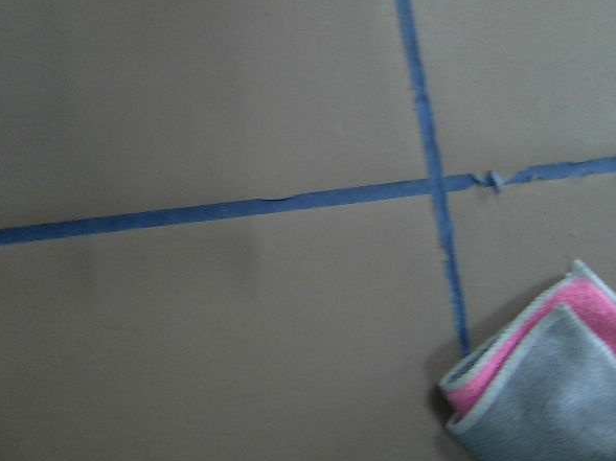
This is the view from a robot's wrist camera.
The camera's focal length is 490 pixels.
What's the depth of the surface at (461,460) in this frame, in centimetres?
31.5 cm
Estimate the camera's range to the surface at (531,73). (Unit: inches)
13.2 in
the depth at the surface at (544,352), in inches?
12.6 in
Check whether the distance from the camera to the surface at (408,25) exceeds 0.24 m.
yep
